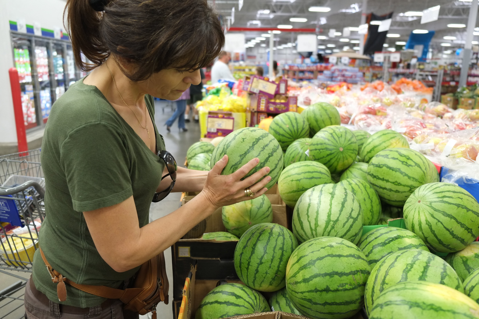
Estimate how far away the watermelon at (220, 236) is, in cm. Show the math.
Edges: (201, 237), (238, 238)
True size ≈ 18.4 cm
Apparent size = sqrt((238 - 201)^2 + (238 - 237)^2) = 37 px
Focal length ≈ 350 px
Depth = focal length * true size / apparent size = 350 * 18.4 / 37 = 174.1 cm
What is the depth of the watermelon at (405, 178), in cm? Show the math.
Edges: (380, 198), (432, 163)
True size ≈ 30.4 cm
Apparent size = sqrt((432 - 380)^2 + (198 - 163)^2) = 63 px
Depth = focal length * true size / apparent size = 350 * 30.4 / 63 = 168.9 cm
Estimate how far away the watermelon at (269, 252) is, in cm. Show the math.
Edges: (265, 222), (265, 291)
True size ≈ 26.4 cm
Apparent size = 291 - 222 = 69 px
Depth = focal length * true size / apparent size = 350 * 26.4 / 69 = 133.9 cm
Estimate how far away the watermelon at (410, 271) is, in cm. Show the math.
Edges: (364, 300), (460, 279)
True size ≈ 27.8 cm
Apparent size = sqrt((460 - 364)^2 + (300 - 279)^2) = 98 px
Depth = focal length * true size / apparent size = 350 * 27.8 / 98 = 99.3 cm
